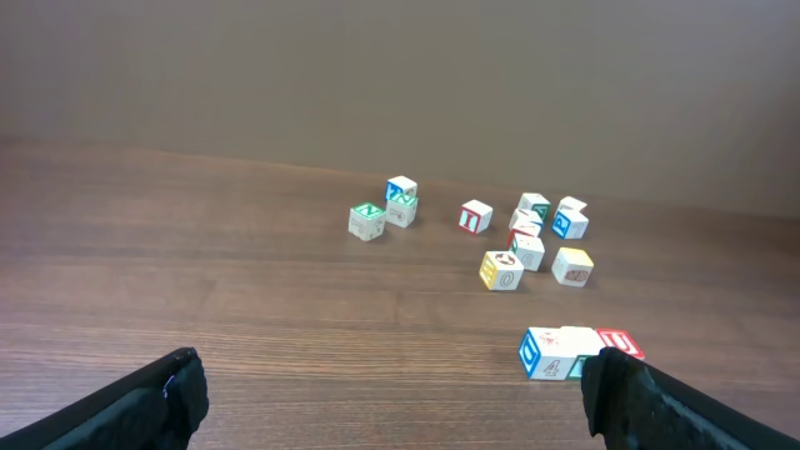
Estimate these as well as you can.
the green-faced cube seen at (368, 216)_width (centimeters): 4.0
